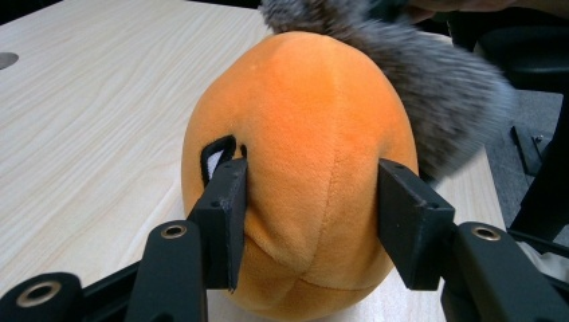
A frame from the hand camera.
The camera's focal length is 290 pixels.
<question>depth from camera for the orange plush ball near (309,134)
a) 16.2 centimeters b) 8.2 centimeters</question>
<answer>b</answer>
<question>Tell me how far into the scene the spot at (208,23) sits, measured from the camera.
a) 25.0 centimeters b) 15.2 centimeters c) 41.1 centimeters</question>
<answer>c</answer>
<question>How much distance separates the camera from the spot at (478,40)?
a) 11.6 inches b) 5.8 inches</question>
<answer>a</answer>
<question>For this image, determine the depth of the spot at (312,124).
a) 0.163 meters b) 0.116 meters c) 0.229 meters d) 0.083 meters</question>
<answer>d</answer>
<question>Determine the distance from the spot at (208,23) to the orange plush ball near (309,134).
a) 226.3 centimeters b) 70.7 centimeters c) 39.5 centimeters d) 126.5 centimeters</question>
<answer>c</answer>
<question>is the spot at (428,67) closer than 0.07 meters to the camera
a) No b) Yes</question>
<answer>a</answer>
